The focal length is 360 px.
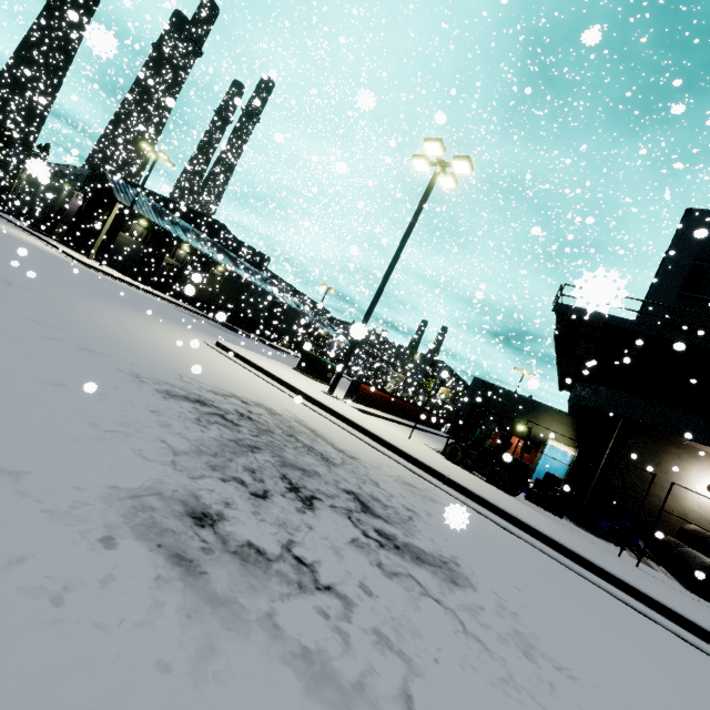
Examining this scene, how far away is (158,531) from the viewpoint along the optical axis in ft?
7.34

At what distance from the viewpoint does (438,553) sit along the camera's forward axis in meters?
4.10

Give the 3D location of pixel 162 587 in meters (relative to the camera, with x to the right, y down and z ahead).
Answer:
(-1.01, 1.22, 1.86)

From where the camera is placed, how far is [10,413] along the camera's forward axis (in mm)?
2766

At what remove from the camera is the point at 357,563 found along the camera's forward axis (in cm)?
302

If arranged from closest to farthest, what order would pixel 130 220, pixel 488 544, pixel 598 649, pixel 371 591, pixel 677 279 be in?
pixel 371 591 → pixel 598 649 → pixel 488 544 → pixel 677 279 → pixel 130 220

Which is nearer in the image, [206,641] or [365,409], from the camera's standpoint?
[206,641]

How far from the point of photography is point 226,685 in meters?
1.53

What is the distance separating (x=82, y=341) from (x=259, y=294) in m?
26.5

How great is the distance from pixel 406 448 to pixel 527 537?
10.3 ft

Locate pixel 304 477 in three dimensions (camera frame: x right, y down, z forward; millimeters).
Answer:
(-627, 1522, 4406)

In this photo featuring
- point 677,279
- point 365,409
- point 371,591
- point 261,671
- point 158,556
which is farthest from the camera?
point 677,279

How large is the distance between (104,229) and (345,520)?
34981 millimetres

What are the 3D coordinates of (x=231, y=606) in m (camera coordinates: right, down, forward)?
(-0.68, 1.37, 1.94)

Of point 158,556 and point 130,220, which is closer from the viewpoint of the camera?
point 158,556

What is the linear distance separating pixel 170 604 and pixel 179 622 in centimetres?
12

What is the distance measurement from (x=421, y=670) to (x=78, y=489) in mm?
2409

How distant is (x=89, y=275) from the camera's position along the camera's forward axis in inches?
709

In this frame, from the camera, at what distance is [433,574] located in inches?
137

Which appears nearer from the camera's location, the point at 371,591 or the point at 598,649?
the point at 371,591

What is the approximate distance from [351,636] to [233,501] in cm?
141

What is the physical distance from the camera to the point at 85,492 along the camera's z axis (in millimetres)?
2281

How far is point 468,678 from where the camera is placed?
227 centimetres
